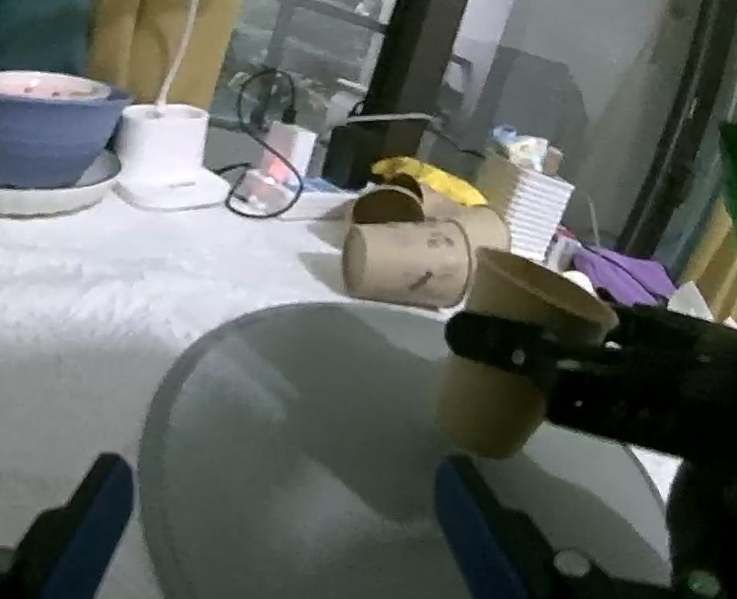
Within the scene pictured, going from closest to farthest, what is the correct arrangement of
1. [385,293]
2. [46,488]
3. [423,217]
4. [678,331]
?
[46,488] → [678,331] → [385,293] → [423,217]

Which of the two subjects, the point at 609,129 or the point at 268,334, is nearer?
the point at 268,334

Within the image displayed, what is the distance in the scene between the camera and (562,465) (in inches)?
10.75

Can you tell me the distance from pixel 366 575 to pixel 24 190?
33.3cm

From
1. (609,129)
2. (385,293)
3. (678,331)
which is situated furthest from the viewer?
(609,129)

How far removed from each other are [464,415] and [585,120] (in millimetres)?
932

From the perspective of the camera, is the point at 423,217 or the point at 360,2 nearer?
the point at 423,217

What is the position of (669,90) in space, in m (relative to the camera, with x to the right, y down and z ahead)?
(0.804, -0.541, 1.033)

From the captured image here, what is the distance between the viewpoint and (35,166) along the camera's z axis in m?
0.300

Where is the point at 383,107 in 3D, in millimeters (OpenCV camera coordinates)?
(28, -264, 650)

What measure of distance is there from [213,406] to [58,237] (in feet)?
0.617

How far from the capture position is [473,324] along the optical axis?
0.639 feet

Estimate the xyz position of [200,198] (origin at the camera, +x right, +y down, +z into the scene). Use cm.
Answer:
(-15.0, -9.4, 42.6)

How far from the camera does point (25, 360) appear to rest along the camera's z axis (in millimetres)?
188

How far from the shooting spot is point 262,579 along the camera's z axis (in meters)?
0.146

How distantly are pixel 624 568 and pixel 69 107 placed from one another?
1.474ft

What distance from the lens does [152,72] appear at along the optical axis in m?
0.401

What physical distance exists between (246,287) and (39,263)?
13.9 cm

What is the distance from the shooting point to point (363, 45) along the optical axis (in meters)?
0.633

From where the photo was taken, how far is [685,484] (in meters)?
0.152

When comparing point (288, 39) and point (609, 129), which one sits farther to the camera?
point (609, 129)

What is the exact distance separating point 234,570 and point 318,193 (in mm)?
407

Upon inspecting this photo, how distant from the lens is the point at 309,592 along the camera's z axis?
14.9cm
